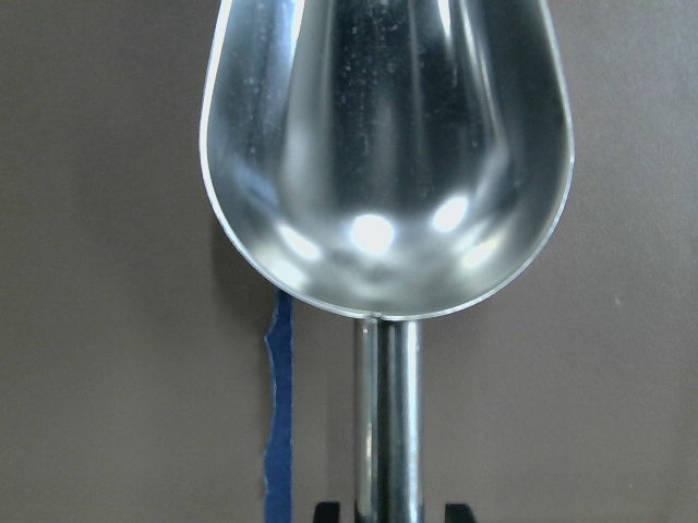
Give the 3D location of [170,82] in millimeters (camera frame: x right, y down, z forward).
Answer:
(-60, -60, 170)

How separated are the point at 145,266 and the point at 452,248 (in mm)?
105

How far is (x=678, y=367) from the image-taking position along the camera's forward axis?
7.36 inches

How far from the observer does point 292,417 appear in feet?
0.595

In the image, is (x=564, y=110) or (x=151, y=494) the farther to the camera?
(x=151, y=494)

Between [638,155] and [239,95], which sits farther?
[638,155]

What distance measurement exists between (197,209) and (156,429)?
80 millimetres

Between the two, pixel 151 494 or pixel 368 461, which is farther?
pixel 151 494

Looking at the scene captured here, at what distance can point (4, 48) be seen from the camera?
16.6 cm

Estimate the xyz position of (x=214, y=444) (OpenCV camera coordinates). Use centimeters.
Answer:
(-4.9, 6.6, 18.1)

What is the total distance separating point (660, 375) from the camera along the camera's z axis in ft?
0.613

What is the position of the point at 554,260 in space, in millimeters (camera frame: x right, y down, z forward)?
(73, 0, 181)

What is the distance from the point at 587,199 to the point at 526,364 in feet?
0.207

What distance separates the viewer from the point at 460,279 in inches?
5.23

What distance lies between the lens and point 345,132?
14.9 centimetres

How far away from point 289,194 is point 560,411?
5.05 inches

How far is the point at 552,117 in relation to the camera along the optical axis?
0.139m

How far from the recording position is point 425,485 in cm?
18.6

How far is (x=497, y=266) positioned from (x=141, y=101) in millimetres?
128

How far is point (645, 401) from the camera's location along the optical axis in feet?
0.615

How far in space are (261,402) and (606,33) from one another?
17.8 cm
